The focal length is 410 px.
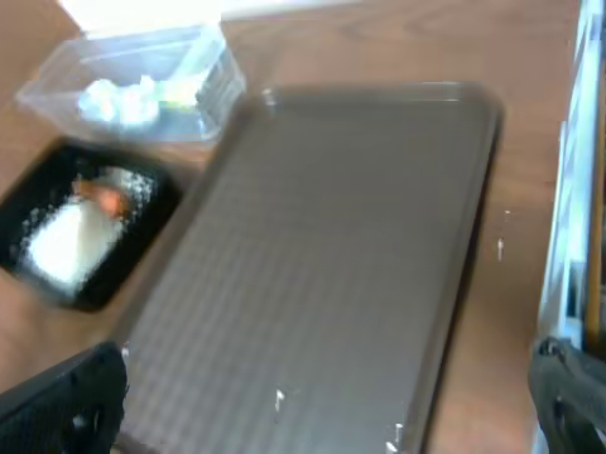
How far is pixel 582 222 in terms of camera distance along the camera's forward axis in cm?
19.5

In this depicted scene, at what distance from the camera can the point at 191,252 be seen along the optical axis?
0.43 m

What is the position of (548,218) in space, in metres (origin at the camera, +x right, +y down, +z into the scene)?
(0.187, -0.006, 0.303)

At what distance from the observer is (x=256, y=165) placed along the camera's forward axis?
18.24 inches

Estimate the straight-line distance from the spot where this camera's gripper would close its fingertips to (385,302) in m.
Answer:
0.23

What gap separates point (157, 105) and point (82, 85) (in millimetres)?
238

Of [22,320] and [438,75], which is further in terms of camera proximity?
[22,320]

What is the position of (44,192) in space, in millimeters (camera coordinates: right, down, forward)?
(-367, -50, 593)

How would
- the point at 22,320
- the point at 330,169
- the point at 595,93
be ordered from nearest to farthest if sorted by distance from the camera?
the point at 595,93 < the point at 330,169 < the point at 22,320

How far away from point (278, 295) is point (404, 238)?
11.9cm

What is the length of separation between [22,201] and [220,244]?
34.6cm

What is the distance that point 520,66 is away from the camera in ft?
1.29

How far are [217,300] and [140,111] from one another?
0.921 ft

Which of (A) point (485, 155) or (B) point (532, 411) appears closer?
(B) point (532, 411)

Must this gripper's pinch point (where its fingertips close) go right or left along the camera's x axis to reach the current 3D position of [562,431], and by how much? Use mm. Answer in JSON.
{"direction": "right", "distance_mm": 45}

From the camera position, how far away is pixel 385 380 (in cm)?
28.7

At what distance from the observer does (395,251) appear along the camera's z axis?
33.8cm

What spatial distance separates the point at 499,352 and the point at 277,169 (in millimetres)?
376

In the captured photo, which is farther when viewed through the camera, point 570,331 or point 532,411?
point 570,331

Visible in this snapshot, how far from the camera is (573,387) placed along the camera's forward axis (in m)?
0.07

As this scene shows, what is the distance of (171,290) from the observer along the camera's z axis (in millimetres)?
413

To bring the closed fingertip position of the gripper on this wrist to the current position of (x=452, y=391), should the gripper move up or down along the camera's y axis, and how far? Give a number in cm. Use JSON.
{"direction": "down", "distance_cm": 7.5}

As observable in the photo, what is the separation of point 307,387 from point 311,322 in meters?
0.05

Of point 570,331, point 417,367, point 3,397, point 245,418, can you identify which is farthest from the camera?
point 245,418

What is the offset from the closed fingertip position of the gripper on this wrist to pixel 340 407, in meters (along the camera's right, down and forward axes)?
(0.023, 0.094, 0.194)

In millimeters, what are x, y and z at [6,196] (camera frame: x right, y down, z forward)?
(-401, -42, 566)

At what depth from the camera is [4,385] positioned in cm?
43.3
